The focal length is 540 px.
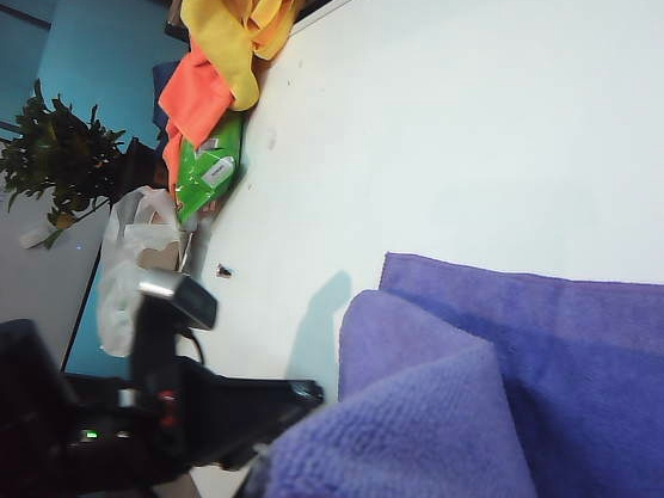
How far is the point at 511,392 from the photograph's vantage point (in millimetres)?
263

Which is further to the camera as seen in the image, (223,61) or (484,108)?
(223,61)

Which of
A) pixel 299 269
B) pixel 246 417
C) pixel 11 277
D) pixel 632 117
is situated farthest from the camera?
pixel 11 277

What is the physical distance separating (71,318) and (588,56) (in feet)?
9.170

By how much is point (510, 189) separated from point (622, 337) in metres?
0.106

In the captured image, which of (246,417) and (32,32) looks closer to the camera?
(246,417)

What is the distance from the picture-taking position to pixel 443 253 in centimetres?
33.7

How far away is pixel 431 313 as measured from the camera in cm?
32.5

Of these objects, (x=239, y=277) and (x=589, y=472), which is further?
(x=239, y=277)

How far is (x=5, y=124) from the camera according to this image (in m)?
2.828

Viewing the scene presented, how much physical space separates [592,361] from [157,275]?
258 mm

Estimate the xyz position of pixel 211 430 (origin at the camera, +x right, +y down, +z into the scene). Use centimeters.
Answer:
(-6.8, 10.3, 31.0)

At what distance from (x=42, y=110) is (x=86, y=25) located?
7.993 feet

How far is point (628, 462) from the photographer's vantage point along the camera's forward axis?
209mm

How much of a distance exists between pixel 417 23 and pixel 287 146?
22.6 centimetres

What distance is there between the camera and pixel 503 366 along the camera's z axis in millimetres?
271

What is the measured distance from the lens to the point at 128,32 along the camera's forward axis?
2992 mm

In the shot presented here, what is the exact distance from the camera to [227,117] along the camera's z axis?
2.495 feet

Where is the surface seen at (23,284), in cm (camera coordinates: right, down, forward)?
(-143.6, 16.7, 253.9)

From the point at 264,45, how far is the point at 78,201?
413 mm

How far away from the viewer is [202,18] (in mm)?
702

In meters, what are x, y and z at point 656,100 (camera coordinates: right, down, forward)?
(0.142, -0.065, 0.240)

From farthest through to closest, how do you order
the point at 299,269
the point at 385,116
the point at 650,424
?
the point at 299,269, the point at 385,116, the point at 650,424
